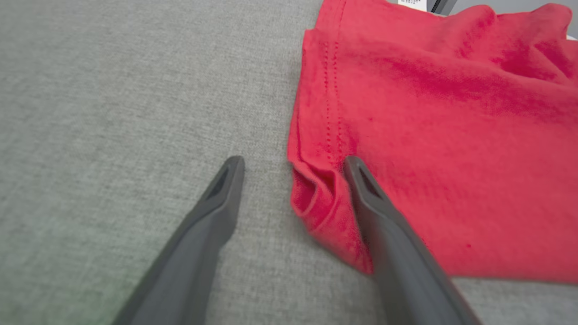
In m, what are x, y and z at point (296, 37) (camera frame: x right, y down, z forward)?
(0.005, -0.080, 0.162)

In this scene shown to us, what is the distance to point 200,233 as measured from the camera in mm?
72

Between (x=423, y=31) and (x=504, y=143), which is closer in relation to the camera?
(x=504, y=143)

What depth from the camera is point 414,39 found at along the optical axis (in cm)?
17.9

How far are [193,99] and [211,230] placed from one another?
0.226 feet

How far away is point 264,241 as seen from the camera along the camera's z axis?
0.085 meters

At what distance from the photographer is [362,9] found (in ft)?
0.643

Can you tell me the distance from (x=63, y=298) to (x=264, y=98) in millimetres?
99

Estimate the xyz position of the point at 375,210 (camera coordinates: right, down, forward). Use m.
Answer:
(0.026, 0.014, 0.077)

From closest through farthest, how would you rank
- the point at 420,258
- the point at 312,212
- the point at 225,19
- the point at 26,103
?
the point at 420,258 → the point at 312,212 → the point at 26,103 → the point at 225,19

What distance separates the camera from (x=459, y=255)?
0.085 metres

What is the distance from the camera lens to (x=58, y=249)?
3.06 inches

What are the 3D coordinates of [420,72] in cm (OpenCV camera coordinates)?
(6.6, -4.5, 12.4)

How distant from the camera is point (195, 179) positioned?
0.311ft

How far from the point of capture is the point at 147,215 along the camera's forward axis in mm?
86

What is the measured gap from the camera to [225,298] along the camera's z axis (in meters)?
0.075

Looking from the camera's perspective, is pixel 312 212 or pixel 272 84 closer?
pixel 312 212

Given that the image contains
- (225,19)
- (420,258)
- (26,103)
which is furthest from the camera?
(225,19)

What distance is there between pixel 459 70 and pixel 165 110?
0.460ft

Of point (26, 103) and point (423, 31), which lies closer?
point (26, 103)

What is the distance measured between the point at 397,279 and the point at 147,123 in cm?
10.5

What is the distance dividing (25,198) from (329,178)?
0.102 metres

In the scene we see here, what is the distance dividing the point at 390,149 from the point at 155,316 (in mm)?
93
